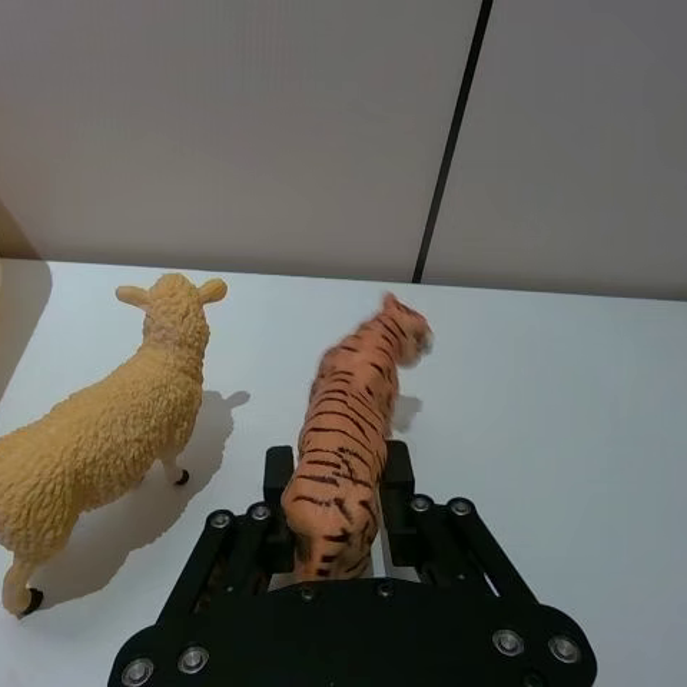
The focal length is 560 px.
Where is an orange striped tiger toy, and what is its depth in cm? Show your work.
Location: (345, 428)
Edges: (302, 425), (386, 448)
Size in the image = sqrt((386 - 302)^2 + (448 - 425)^2) = 87 px
Actual size: about 2.5 cm
Depth = focal length * actual size / size in the image = 560 * 2.5 / 87 = 16.1 cm
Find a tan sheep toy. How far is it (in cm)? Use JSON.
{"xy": [96, 445], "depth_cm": 13.7}
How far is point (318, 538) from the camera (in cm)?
14.0
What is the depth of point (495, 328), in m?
0.27
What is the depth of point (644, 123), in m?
0.25
